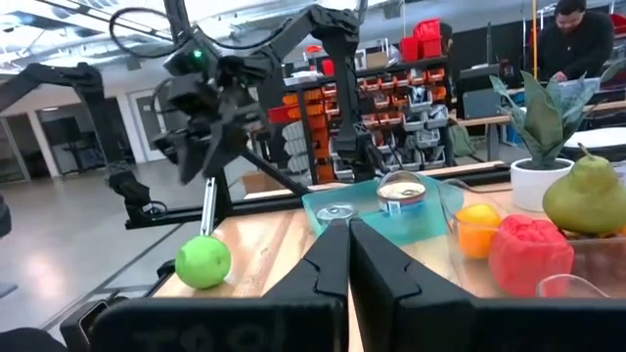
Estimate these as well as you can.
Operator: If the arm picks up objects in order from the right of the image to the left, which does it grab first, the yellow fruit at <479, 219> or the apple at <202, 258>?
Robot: the yellow fruit
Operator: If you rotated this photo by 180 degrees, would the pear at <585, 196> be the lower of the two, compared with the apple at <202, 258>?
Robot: yes
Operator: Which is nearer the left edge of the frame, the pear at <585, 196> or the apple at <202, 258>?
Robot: the apple
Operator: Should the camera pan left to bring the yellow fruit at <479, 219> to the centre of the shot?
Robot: no
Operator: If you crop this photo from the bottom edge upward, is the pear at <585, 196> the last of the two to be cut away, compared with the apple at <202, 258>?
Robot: yes
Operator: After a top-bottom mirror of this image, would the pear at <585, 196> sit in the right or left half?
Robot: right
